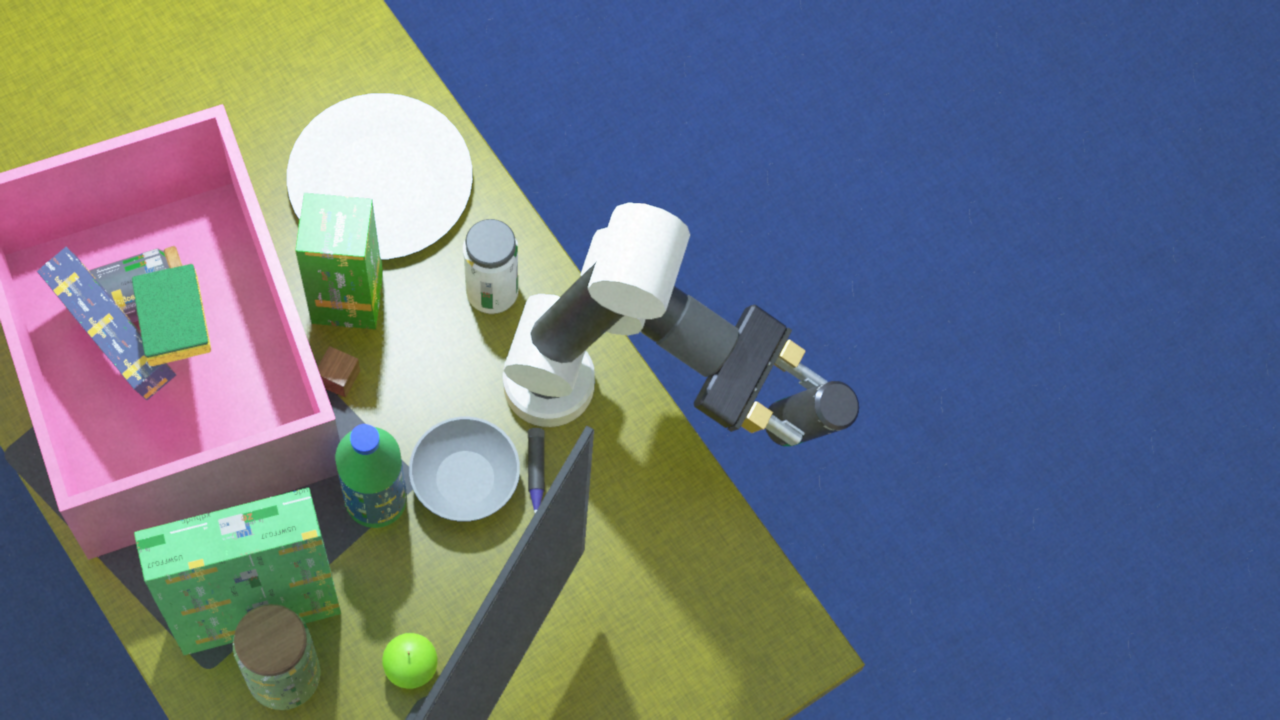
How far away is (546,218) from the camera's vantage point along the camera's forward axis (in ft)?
11.319

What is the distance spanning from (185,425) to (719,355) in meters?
0.629

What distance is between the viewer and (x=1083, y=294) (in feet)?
11.297

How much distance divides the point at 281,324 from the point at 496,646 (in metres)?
0.613

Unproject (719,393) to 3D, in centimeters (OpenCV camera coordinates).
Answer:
(8.5, 3.6, 249.0)

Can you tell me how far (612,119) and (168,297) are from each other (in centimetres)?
111.2

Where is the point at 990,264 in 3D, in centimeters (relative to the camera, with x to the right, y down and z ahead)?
(51.8, -14.1, 345.5)

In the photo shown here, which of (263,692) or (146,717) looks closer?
(263,692)

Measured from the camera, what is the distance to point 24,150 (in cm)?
277.5

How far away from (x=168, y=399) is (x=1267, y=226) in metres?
1.714

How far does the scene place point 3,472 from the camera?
10.714 ft

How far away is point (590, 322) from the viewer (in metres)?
2.408

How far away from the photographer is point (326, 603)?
252.9 centimetres

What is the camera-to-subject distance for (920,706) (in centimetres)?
320.0

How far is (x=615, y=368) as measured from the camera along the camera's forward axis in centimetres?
270.5

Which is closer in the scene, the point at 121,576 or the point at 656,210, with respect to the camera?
the point at 656,210

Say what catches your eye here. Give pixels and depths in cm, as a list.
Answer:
- bottle [371,476]: 248.2 cm
- jar [491,266]: 260.1 cm
